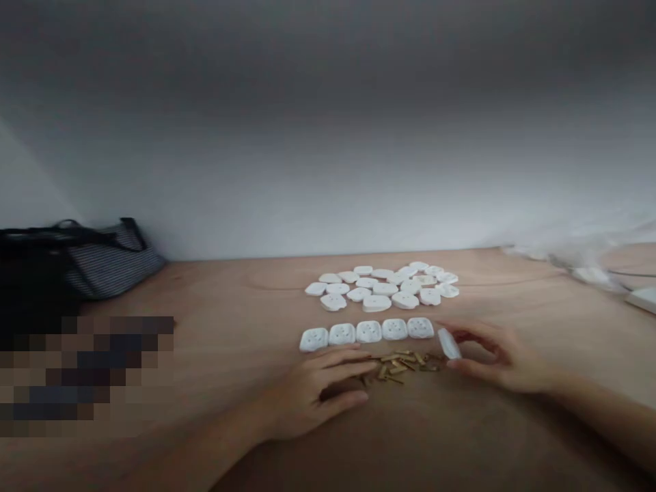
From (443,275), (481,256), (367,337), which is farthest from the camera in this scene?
(481,256)

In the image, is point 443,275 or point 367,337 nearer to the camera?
point 367,337

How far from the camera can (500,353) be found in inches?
7.71

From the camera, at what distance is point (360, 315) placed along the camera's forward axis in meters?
0.380

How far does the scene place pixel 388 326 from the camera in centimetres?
34.0

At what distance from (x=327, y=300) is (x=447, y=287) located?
241mm

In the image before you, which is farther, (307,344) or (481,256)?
(481,256)

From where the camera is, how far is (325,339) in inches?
13.51

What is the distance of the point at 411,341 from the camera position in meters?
0.304

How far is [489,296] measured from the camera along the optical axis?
14.38 inches

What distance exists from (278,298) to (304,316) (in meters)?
0.086

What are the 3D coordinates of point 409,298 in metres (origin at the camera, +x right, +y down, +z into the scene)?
(0.150, 0.130, 0.391)

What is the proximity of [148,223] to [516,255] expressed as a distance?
129.3 cm

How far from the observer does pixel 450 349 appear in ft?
0.742

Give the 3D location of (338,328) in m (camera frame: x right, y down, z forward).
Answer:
(0.017, 0.174, 0.359)

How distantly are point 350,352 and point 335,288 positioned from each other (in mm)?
198

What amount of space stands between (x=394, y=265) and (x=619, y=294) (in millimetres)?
458

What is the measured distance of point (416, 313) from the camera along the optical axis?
0.356 m

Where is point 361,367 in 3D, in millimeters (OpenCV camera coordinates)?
(38, 191, 260)

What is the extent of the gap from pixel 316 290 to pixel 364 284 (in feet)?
0.324

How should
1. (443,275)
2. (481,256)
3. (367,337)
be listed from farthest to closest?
(481,256) > (443,275) > (367,337)

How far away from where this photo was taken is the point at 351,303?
414mm
